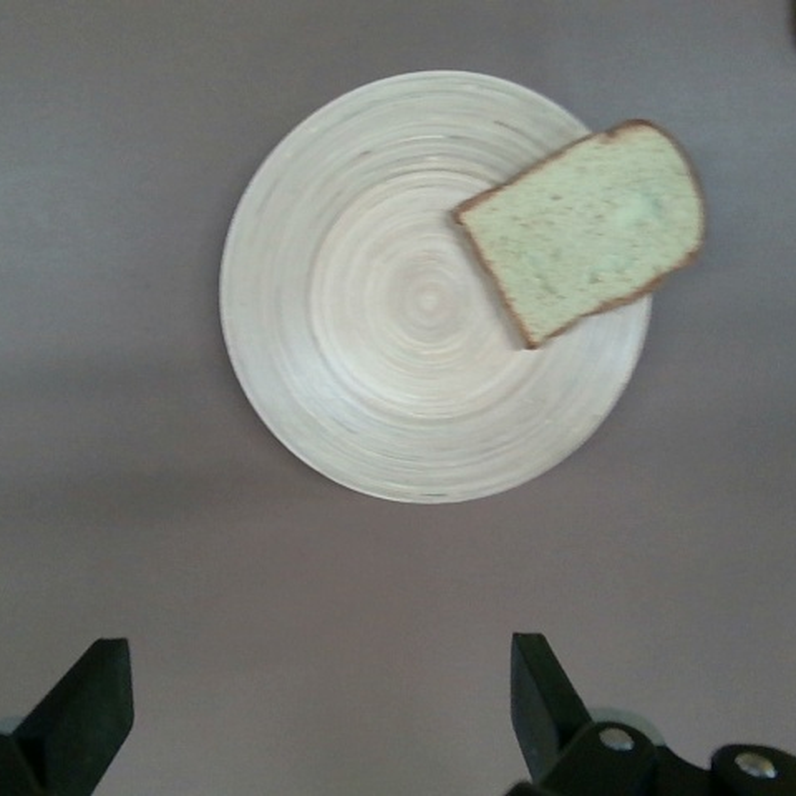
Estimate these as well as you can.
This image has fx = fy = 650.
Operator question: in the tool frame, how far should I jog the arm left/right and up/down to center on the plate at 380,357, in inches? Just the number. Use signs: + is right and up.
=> 0.8, 2.7
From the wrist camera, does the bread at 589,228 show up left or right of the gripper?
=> right
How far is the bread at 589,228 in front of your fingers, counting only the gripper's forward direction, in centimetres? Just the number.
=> 28.0
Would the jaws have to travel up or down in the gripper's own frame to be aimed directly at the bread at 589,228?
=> up
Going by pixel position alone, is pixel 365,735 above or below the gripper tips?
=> below
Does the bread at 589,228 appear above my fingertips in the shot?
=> yes
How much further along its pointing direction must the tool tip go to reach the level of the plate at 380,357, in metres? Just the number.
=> 0.335
